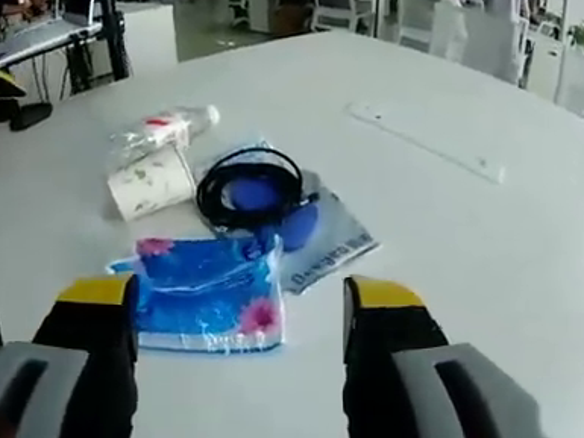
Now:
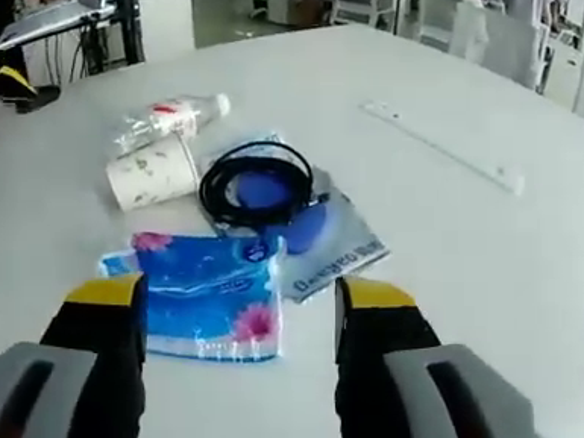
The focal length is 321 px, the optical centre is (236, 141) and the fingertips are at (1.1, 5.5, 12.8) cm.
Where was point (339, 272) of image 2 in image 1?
[332, 264]
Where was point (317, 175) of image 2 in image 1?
[306, 176]
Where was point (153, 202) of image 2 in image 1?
[154, 209]
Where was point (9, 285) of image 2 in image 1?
[18, 294]
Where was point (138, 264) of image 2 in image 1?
[144, 268]
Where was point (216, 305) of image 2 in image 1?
[220, 301]
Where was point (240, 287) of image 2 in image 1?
[242, 282]
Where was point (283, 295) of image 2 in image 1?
[283, 288]
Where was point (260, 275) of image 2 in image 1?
[260, 270]
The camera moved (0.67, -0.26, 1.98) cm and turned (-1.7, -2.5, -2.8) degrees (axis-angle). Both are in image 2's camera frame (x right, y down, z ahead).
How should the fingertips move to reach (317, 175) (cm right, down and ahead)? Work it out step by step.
In image 1: (306, 176)
Lens distortion: small
Corrected for the turn = (306, 176) rotated by (1.7, 2.5, 2.8) degrees = (319, 170)
Parallax in y = 170 − 175 = -5 px, too small to triangulate
Estimated depth ≈ 34.1 cm
Right of the camera ≈ 8.9 cm
Down from the camera ≈ 3.7 cm
Offset = (right, down, depth) − fingertips = (8.9, 3.7, 34.1) − (1.1, 5.5, 12.8) = (7.8, -1.8, 21.3) cm
Between the fingers? no
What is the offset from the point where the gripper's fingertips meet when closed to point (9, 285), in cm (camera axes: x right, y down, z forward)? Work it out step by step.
In image 1: (18, 294)
Lens distortion: too large to triangulate
Estimated depth ≈ 22.4 cm
Right of the camera ≈ -21.5 cm
Down from the camera ≈ 13.7 cm
Offset = (right, down, depth) − fingertips = (-21.5, 13.7, 22.4) − (1.1, 5.5, 12.8) = (-22.6, 8.2, 9.6) cm
Between the fingers? no
